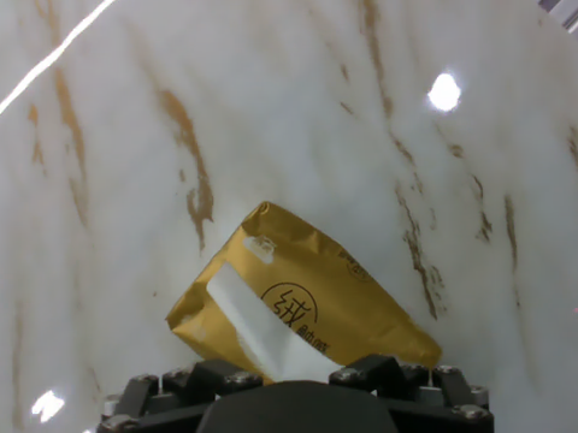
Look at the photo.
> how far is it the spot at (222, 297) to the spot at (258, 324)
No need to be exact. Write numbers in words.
twenty-two millimetres
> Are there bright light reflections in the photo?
Yes, there are.
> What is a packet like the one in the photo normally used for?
It is normally used to hold and protect a product until it is needed.
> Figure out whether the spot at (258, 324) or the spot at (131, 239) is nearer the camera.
the spot at (258, 324)
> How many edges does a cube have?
A cube has twelve edges.
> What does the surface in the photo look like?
It is a shiny, pale, marble-look surface with brown streaks.
